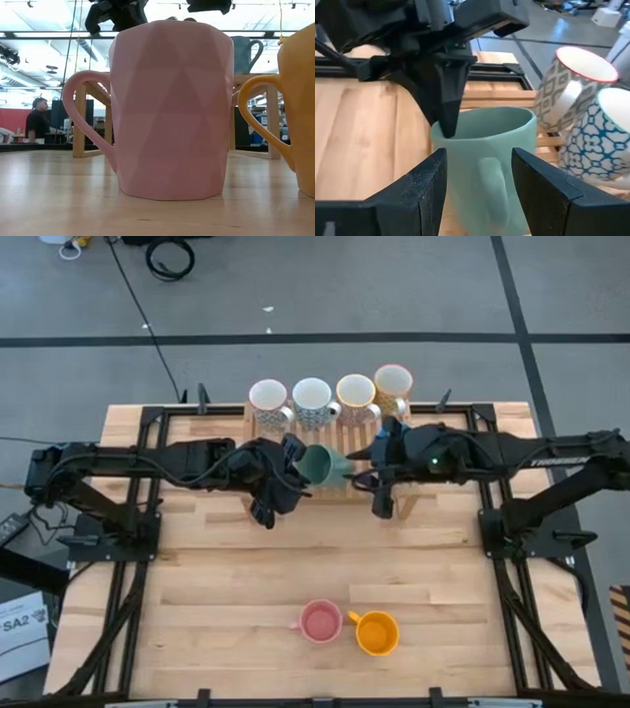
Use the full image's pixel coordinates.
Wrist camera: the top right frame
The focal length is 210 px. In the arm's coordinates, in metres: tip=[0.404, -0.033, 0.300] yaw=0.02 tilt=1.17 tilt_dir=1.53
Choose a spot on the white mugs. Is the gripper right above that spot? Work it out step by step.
White mugs: at (574, 78)
Going straight down, the gripper lands at: (460, 213)
Gap right in the picture ≈ 0.133 m
Gap up in the picture ≈ 0.153 m
Picture right, in the arm's axes = (cos(yaw), sin(yaw)) = (cos(0.02), sin(0.02)) = (1.000, 0.020)
Picture up, in the arm's axes = (-sin(yaw), cos(yaw)) = (-0.020, 1.000)
Move = gap right × picture right + gap up × picture up = 0.133 × (1.000, 0.020) + 0.153 × (-0.020, 1.000) = (0.130, 0.156) m
Target = tip + move = (0.404, -0.033) + (0.130, 0.156) = (0.534, 0.123) m
Length of the move = √(0.130² + 0.156²) = 0.203 m
Lined up (within 0.02 m)? 0.203 ≥ 0.02, so no
